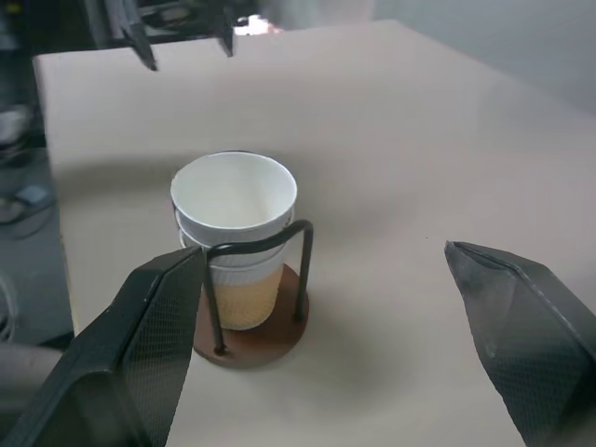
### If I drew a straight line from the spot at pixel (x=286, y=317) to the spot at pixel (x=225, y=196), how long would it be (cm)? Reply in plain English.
Between the spot at pixel (x=286, y=317) and the spot at pixel (x=225, y=196), the distance is 11.4 cm.

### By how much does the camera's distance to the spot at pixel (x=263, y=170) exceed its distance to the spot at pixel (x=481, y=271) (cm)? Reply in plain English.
The depth gap between the spot at pixel (x=481, y=271) and the farther spot at pixel (x=263, y=170) is 15.4 cm.

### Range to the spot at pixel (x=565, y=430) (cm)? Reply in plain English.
From the lens, the spot at pixel (x=565, y=430) is about 6.2 cm away.

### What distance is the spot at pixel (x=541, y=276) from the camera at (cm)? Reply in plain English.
In this image, the depth of the spot at pixel (x=541, y=276) is roughly 7.1 cm.

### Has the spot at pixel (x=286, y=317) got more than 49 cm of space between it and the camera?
Nope

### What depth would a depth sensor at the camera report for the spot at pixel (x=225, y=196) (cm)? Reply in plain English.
The distance from the camera to the spot at pixel (x=225, y=196) is 22.9 cm.

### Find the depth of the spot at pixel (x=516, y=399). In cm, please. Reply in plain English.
From the lens, the spot at pixel (x=516, y=399) is about 7.3 cm away.

